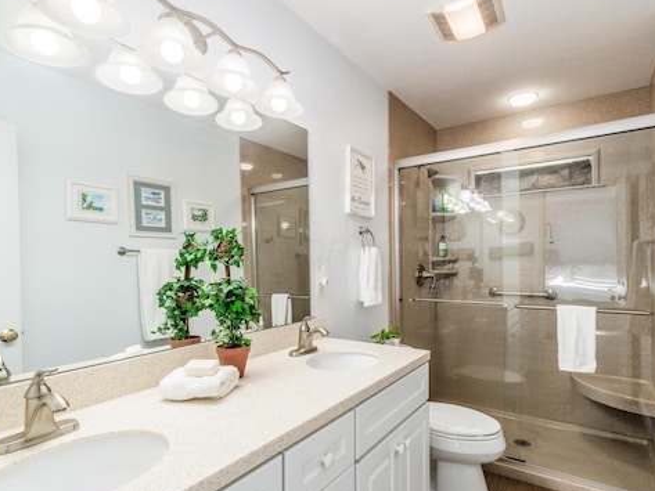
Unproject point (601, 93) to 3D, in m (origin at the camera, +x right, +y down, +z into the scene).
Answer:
(1.95, -1.08, 2.57)

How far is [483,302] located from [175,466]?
2.28 meters

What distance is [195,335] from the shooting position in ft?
4.24

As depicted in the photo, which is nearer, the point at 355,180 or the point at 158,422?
the point at 158,422

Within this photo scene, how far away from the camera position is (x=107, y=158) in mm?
1111

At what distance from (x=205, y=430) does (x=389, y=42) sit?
2024 millimetres

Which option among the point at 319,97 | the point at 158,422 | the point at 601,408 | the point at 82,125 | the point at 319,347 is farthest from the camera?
the point at 601,408

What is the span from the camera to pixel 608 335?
2176 mm

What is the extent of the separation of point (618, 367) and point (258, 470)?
239 cm

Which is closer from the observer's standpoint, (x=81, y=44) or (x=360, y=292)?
(x=81, y=44)

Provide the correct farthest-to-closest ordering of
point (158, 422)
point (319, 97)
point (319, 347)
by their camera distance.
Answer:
point (319, 97)
point (319, 347)
point (158, 422)

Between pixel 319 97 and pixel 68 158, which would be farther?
pixel 319 97

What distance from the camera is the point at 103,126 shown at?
1.11 metres

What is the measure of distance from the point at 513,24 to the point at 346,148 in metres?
1.03

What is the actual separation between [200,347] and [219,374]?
0.99 ft

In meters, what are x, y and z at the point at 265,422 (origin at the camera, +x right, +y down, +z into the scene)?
(-0.14, 0.41, 0.86)

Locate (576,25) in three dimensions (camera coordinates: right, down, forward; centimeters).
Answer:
(126, -111, 184)

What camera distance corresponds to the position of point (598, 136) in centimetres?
199

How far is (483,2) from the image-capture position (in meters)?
1.68

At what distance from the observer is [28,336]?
955 millimetres

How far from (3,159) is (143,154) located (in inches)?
13.7

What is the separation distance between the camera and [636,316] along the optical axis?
208cm

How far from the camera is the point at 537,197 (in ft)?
7.78
